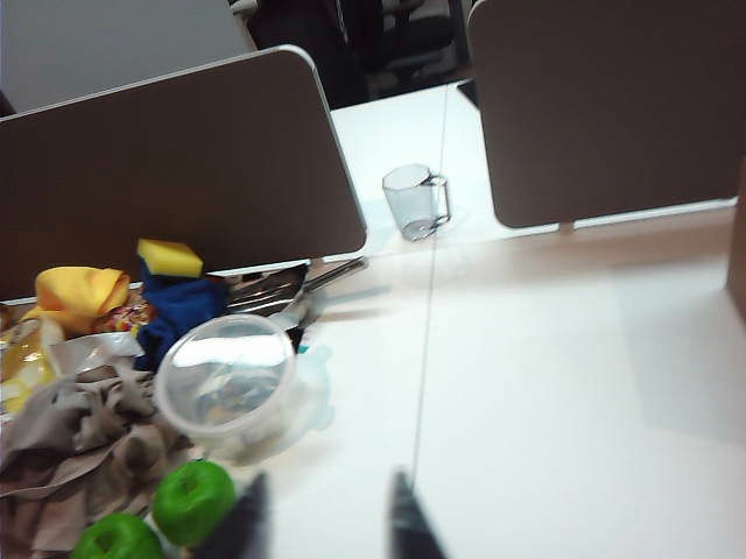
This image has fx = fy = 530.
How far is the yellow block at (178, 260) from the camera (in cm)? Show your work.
Physical size ≈ 9.4 cm
Edges: (139, 255), (202, 263)
Size in pixels = √((202 − 139)² + (263 − 255)²) = 64 px
Depth = focal length × physical size / size in pixels = 530 × 9.4 / 64 = 77.8 cm
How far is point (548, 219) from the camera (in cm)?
78.5
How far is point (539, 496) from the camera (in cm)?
50.6
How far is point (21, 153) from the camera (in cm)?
79.3
